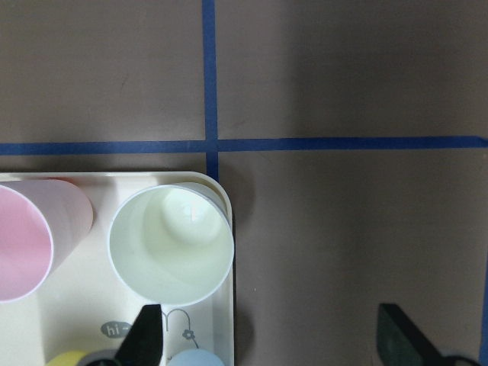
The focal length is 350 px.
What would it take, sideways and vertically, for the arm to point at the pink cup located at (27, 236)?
0.186 m to the left, then 0.003 m up.
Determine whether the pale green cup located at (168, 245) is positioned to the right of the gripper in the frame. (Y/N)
N.
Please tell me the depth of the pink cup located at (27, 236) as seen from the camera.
About 0.279 m.
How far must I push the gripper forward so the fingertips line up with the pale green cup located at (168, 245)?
About 0.134 m.
